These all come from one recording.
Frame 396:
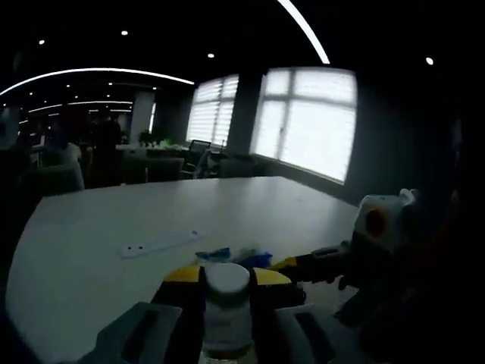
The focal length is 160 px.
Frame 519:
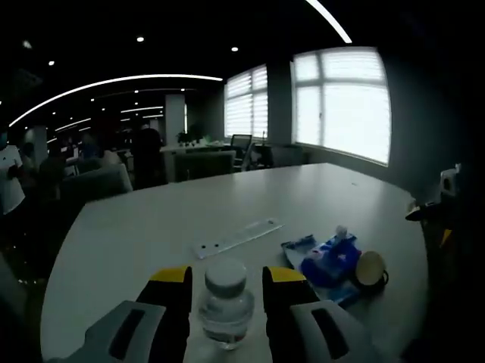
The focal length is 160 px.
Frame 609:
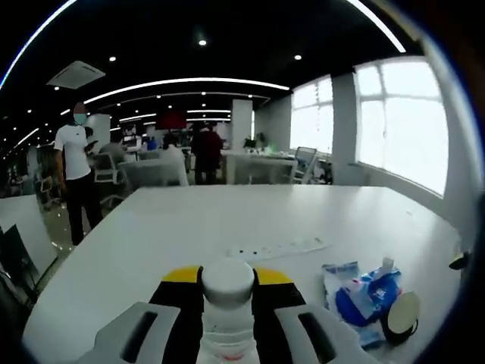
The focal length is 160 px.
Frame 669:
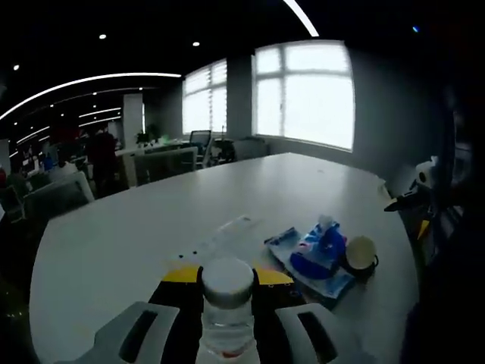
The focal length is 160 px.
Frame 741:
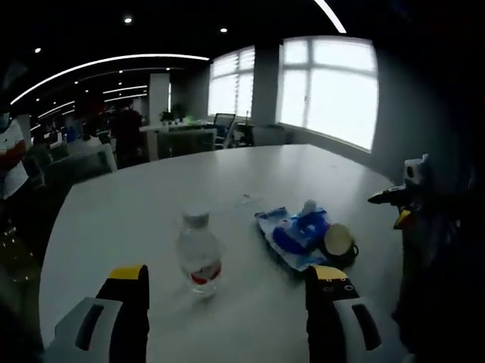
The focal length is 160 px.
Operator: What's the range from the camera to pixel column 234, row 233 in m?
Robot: Roughly 0.4 m.
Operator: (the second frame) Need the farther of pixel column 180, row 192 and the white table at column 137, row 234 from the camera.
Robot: That's pixel column 180, row 192.
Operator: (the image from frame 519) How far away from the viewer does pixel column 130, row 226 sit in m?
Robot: 0.4 m, roughly.
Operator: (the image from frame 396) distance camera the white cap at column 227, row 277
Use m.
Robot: The camera is 0.1 m from the white cap at column 227, row 277.
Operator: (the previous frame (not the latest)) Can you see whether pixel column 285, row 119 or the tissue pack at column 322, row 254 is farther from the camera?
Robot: Pixel column 285, row 119 lies farther out.
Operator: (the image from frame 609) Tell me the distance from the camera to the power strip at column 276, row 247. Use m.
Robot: Approximately 0.4 m.
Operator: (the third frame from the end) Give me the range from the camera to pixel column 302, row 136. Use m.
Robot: 3.4 m or so.
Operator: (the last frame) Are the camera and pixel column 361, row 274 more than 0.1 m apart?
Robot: yes
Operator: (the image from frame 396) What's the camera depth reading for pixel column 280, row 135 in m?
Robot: Around 2.4 m.
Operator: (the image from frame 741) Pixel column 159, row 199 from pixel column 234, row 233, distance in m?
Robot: Estimated: 0.3 m.
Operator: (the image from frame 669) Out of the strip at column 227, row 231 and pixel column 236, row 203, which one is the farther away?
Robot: Pixel column 236, row 203 is the farther one.
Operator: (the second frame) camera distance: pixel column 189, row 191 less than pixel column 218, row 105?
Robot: yes
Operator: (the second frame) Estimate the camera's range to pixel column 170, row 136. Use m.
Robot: Pixel column 170, row 136 sits about 4.7 m away.
